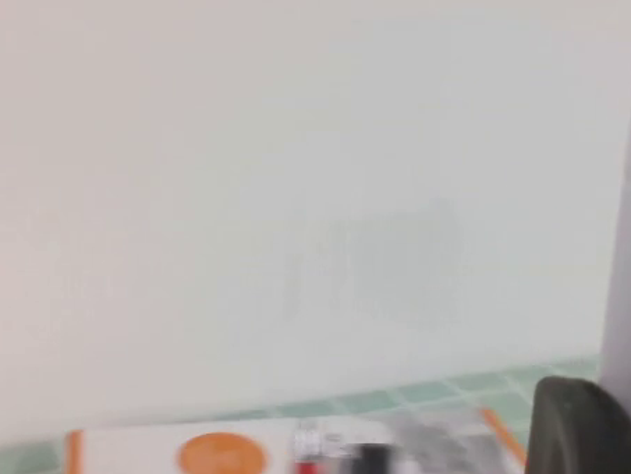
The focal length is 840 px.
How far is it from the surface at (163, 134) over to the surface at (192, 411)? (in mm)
192 mm.
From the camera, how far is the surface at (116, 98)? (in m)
0.465 m.
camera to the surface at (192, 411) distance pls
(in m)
0.561 m.
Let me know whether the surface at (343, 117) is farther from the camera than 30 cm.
Yes.
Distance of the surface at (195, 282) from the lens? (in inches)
20.8 in.
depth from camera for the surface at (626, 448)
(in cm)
8.9 cm.
